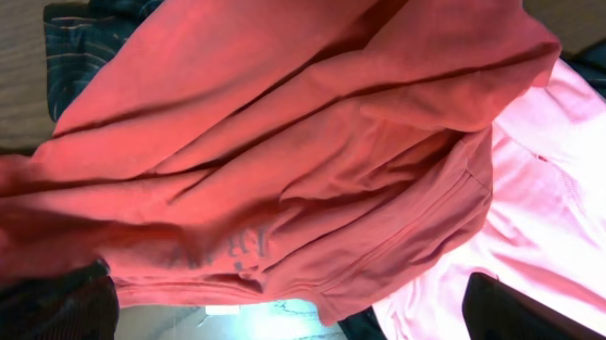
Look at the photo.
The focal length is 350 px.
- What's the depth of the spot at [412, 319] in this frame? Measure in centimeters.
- 32.0 cm
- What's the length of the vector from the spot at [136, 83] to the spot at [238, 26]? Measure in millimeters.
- 101 mm
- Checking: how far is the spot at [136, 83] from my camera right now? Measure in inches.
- 11.8 in
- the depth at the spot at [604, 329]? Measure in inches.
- 11.9 in
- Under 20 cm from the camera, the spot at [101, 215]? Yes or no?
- No
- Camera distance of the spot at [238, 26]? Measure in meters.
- 0.288 m
